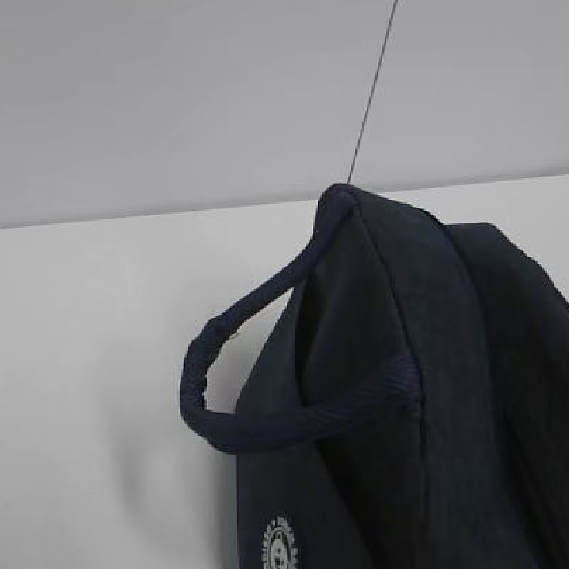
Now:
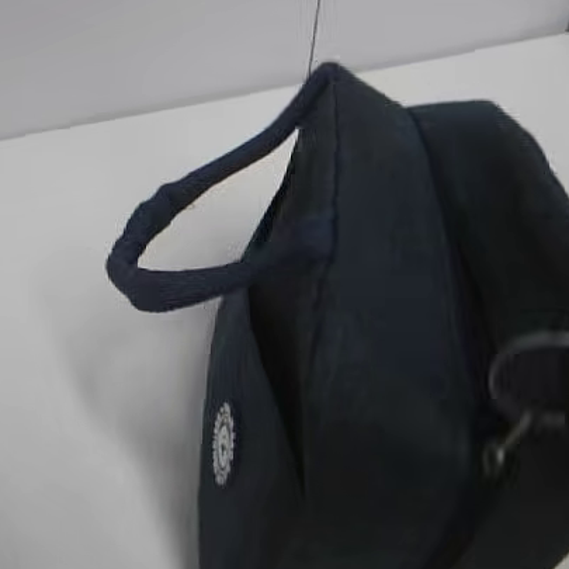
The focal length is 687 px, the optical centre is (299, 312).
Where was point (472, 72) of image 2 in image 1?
[501, 200]
